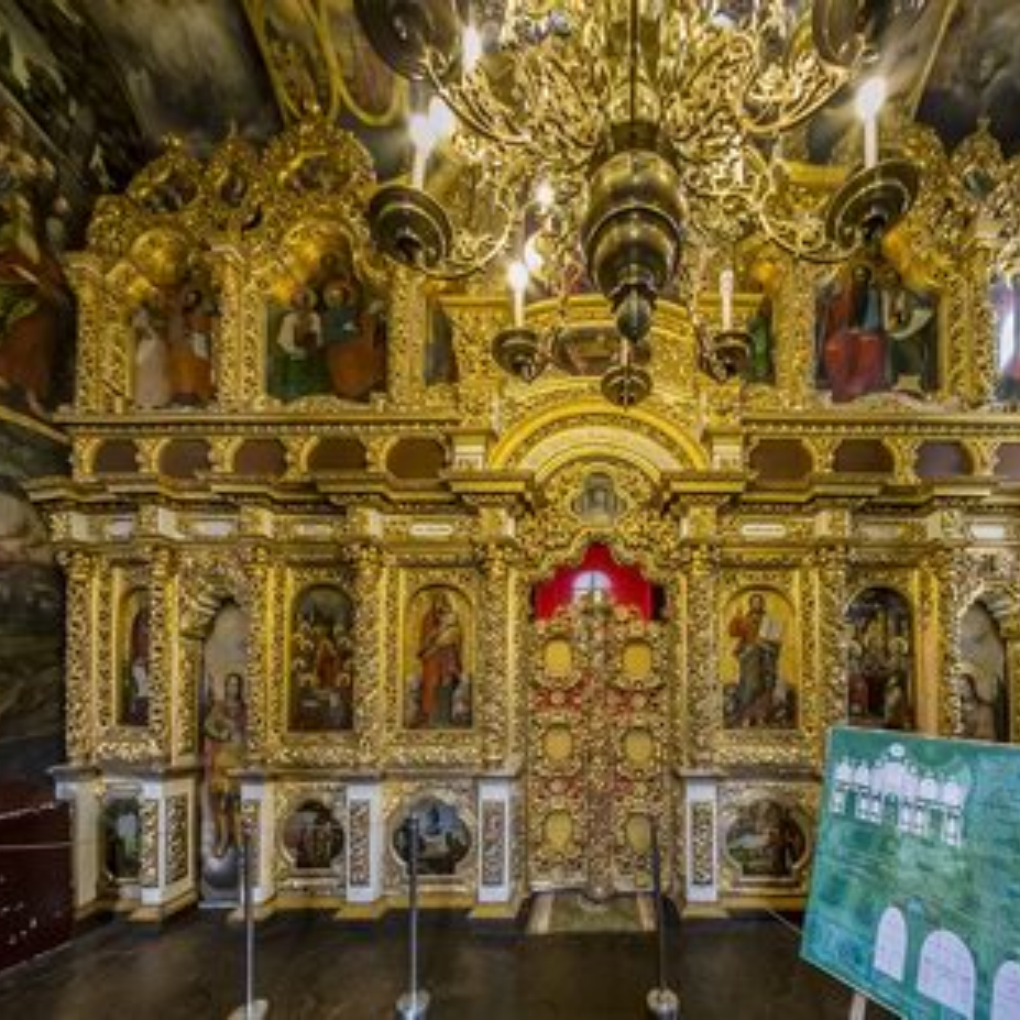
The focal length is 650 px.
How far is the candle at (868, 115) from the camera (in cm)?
234.6
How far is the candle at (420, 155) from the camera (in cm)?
242.6
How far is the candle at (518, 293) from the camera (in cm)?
319.7
